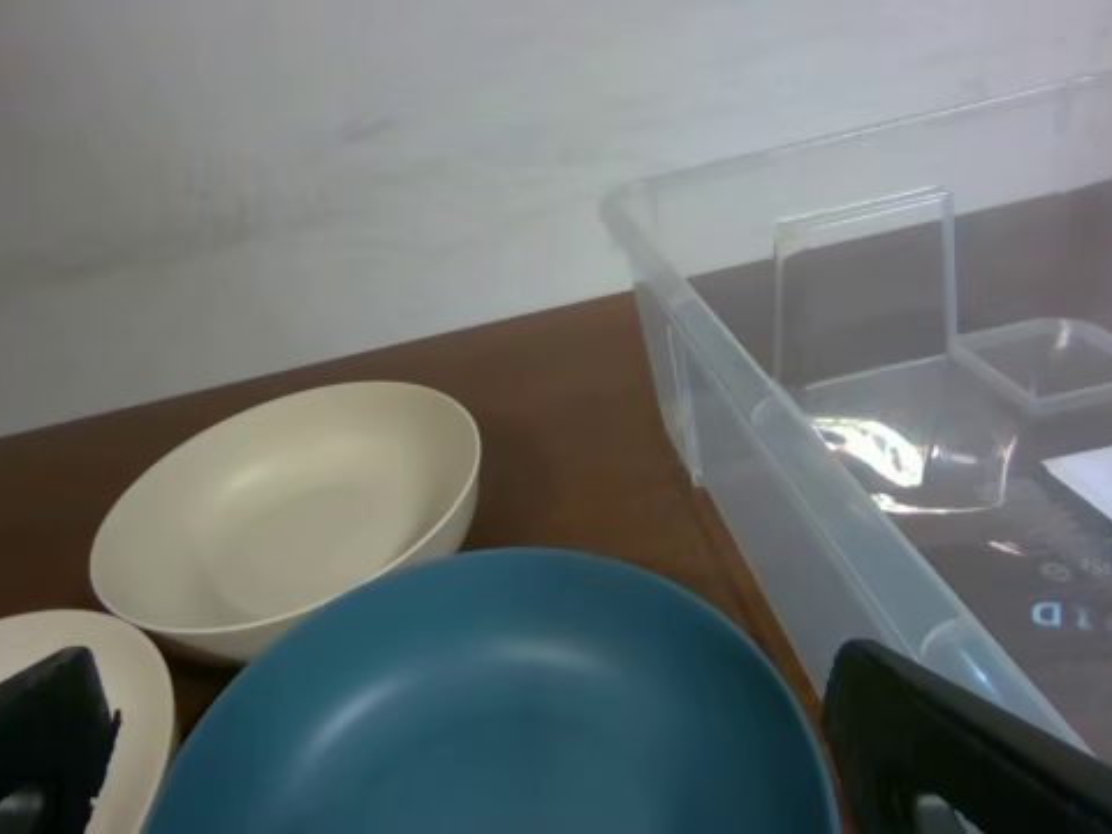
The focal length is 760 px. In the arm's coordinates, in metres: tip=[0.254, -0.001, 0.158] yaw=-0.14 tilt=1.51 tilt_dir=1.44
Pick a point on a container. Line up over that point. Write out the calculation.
Container: at (923, 279)
Where the gripper would land: below the picture
Gap right in the picture ≈ 0.227 m
Gap up in the picture ≈ 0.332 m
Picture right, in the arm's axes = (cos(yaw), sin(yaw)) = (cos(-0.14), sin(-0.14)) = (0.990, -0.140)
Picture up, in the arm's axes = (-sin(yaw), cos(yaw)) = (0.140, 0.990)
Move = gap right × picture right + gap up × picture up = 0.227 × (0.990, -0.140) + 0.332 × (0.140, 0.990) = (0.271, 0.297) m
Goal = tip + move = (0.254, -0.001) + (0.271, 0.297) = (0.525, 0.296) m
Length of the move = √(0.271² + 0.297²) = 0.402 m
Lined up to begin with (within 0.02 m)? 0.402 ≥ 0.02, so no
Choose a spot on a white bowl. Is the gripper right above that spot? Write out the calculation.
White bowl: at (316, 494)
Where the gripper would land: below the picture
Gap right in the picture ≈ -0.134 m
Gap up in the picture ≈ 0.302 m
Picture right, in the arm's axes = (cos(yaw), sin(yaw)) = (cos(-0.14), sin(-0.14)) = (0.990, -0.140)
Picture up, in the arm's axes = (-sin(yaw), cos(yaw)) = (0.140, 0.990)
Move = gap right × picture right + gap up × picture up = -0.134 × (0.990, -0.140) + 0.302 × (0.140, 0.990) = (-0.090, 0.318) m
Goal = tip + move = (0.254, -0.001) + (-0.090, 0.318) = (0.164, 0.317) m
Length of the move = √((-0.090)² + 0.318²) = 0.330 m
Lined up (within 0.02 m)? 0.330 ≥ 0.02, so no
